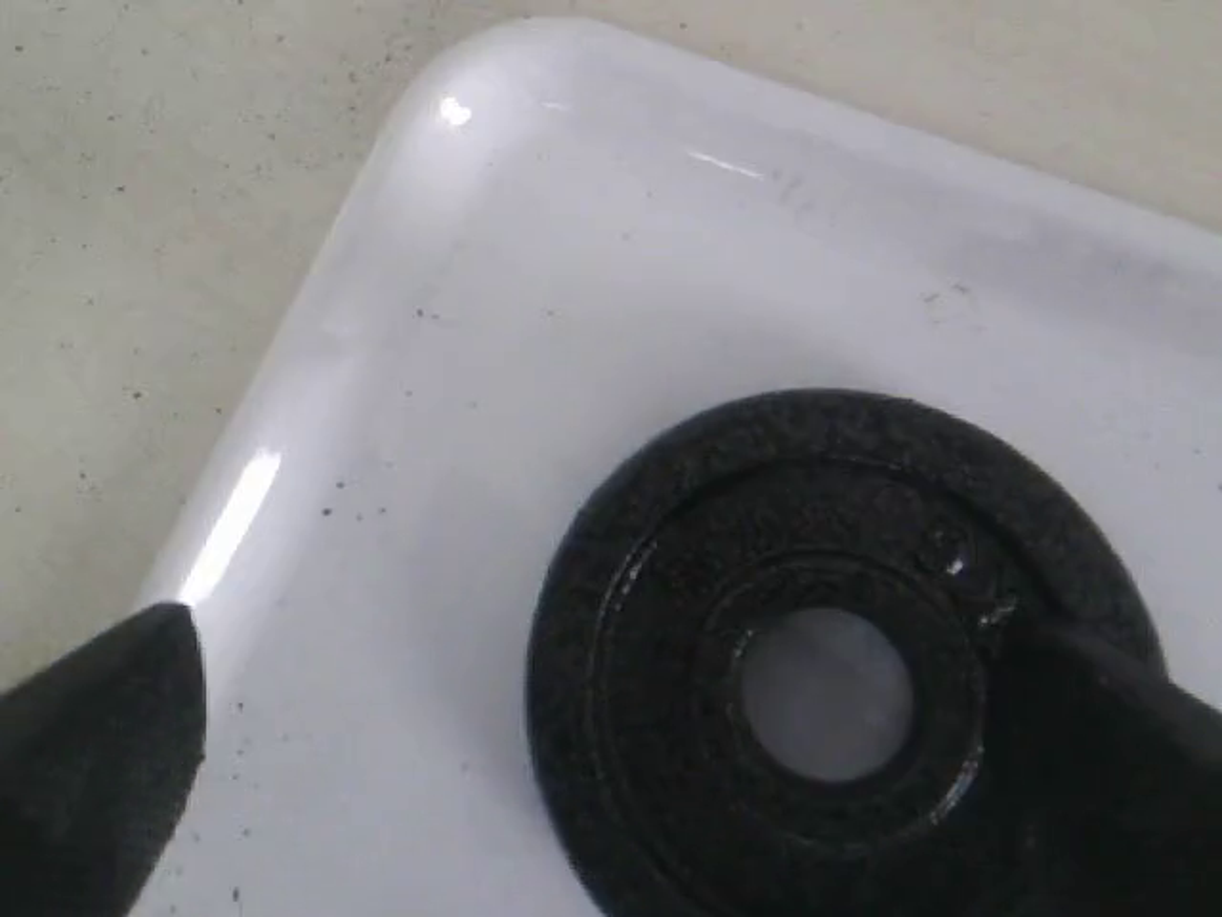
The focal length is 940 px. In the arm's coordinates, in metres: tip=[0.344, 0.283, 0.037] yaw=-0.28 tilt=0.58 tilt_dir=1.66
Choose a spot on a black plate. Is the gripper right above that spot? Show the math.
Black plate: pixel (650, 633)
Where the gripper would land: (633, 655)
Gap right in the image ≈ 0.002 m
Gap up in the image ≈ 0.003 m
Image right, in the arm's axes = (cos(yaw), sin(yaw)) = (cos(-0.28), sin(-0.28)) = (0.961, -0.276)
Image up, in the arm's axes = (-sin(yaw), cos(yaw)) = (0.276, 0.961)
Move = gap right × image right + gap up × image up = 0.002 × (0.961, -0.276) + 0.003 × (0.276, 0.961) = (0.003, 0.002) m
New position = tip + move = (0.344, 0.283) + (0.003, 0.002) = (0.347, 0.285) m
Distance to move = √(0.003² + 0.002²) = 0.004 m
Lined up (within 0.02 m)? 0.004 < 0.02, so yes
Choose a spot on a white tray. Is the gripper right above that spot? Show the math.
White tray: pixel (575, 287)
Where the gripper would land: (633, 655)
Gap right in the image ≈ -0.015 m
Gap up in the image ≈ 0.063 m
Image right, in the arm's axes = (cos(yaw), sin(yaw)) = (cos(-0.28), sin(-0.28)) = (0.961, -0.276)
Image up, in the arm's axes = (-sin(yaw), cos(yaw)) = (0.276, 0.961)
Move = gap right × image right + gap up × image up = -0.015 × (0.961, -0.276) + 0.063 × (0.276, 0.961) = (0.003, 0.065) m
New position = tip + move = (0.344, 0.283) + (0.003, 0.065) = (0.347, 0.348) m
Distance to move = √(0.003² + 0.065²) = 0.065 m
Lined up (within 0.02 m)? 0.065 ≥ 0.02, so no
